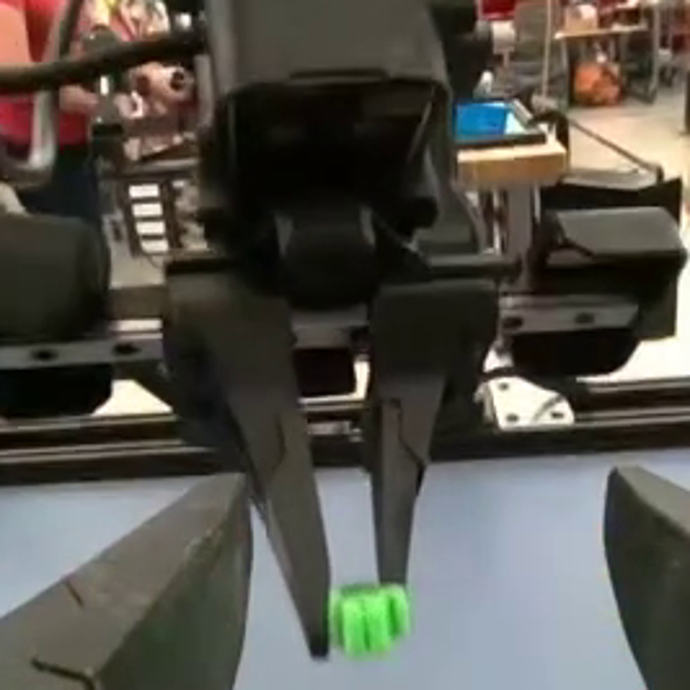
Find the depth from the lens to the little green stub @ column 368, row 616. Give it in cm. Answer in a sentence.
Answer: The camera is separated from the little green stub @ column 368, row 616 by 17 centimeters.
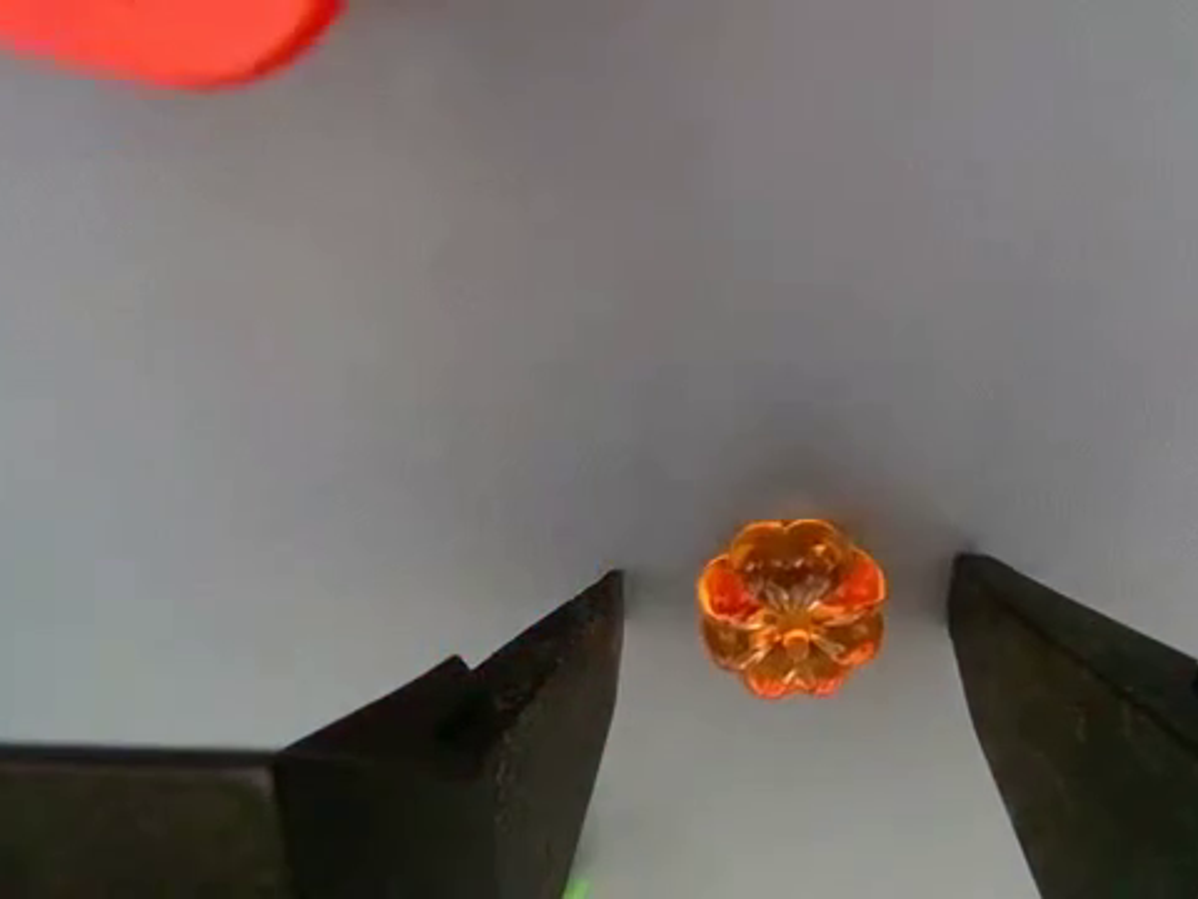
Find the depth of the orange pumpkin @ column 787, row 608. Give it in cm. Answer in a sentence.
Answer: The camera is separated from the orange pumpkin @ column 787, row 608 by 10 centimeters.
